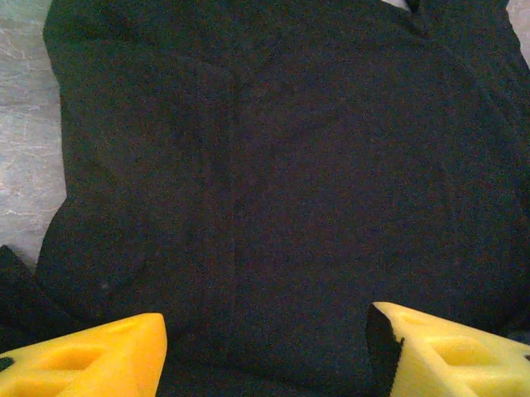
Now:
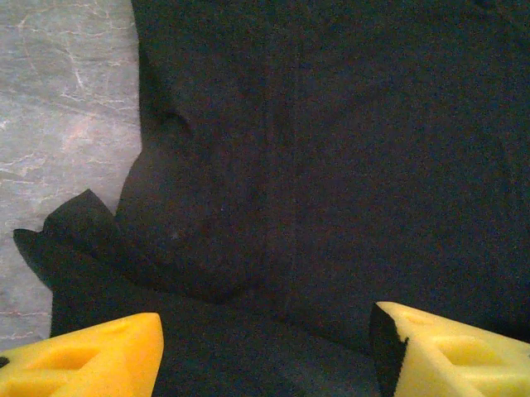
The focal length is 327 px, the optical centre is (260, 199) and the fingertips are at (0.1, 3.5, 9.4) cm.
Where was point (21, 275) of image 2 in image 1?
out of view
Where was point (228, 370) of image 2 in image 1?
out of view
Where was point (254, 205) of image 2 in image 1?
[189, 247]
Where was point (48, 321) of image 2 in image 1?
out of view
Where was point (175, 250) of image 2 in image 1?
[103, 301]
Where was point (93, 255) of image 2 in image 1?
[8, 320]
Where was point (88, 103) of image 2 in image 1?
[3, 151]
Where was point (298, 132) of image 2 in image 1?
[235, 169]
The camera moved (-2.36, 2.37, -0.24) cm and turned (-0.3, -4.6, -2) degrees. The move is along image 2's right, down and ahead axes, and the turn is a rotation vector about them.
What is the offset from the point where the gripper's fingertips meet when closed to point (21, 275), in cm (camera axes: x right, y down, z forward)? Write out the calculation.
In image 1: out of view, so can't triangulate
Estimated depth: about 15.9 cm
Right of the camera: about -11.8 cm
Down from the camera: about 3.8 cm
Offset = (right, down, depth) - fingertips = (-11.8, 3.8, 15.9) - (0.1, 3.5, 9.4) = (-11.9, 0.3, 6.5) cm
Between the fingers? no
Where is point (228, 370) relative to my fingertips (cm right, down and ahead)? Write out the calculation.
In image 1: out of view, so can't triangulate
Estimated depth: about 16.0 cm
Right of the camera = (x - centre x) * depth / focal length = (228 - 260) * 16.0 / 327 = -1.6 cm
Down from the camera = (y - centre y) * depth / focal length = (370 - 199) * 16.0 / 327 = 8.4 cm
Offset = (right, down, depth) - fingertips = (-1.6, 8.4, 16.0) - (0.1, 3.5, 9.4) = (-1.7, 4.9, 6.6) cm
Between the fingers? no
